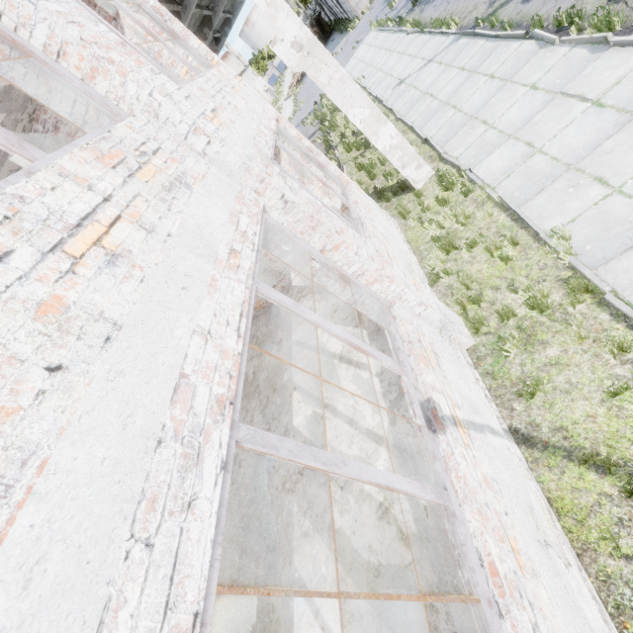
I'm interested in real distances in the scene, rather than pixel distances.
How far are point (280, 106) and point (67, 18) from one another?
2148 inches

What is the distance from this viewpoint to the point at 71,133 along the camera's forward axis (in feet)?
22.2

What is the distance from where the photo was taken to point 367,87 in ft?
55.3

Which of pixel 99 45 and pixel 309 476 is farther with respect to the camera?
pixel 309 476

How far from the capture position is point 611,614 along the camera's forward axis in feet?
9.70

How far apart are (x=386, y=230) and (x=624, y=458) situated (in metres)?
5.32

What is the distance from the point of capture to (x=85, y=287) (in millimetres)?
1441

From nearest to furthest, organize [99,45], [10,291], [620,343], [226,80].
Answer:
[10,291] < [99,45] < [620,343] < [226,80]

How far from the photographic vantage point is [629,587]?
9.68ft

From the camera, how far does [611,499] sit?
3291mm

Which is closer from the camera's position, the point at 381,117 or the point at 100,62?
the point at 100,62

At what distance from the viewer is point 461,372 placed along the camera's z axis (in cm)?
446

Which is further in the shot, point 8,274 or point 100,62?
point 100,62

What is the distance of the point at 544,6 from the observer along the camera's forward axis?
8141mm

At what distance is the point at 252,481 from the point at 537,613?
5.17m

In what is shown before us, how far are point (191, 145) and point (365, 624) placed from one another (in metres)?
5.31

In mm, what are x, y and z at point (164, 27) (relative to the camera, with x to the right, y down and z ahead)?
(-2723, -5188, 5676)

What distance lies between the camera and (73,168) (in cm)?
184

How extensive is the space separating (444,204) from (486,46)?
612 cm

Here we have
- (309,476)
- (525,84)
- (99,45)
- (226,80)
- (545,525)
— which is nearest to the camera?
(99,45)

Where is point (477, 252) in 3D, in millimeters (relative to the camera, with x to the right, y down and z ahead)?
(3130, -1242, 6164)

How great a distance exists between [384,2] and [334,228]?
104 ft

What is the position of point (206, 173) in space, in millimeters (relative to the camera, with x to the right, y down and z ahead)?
(-1015, -1316, 2914)
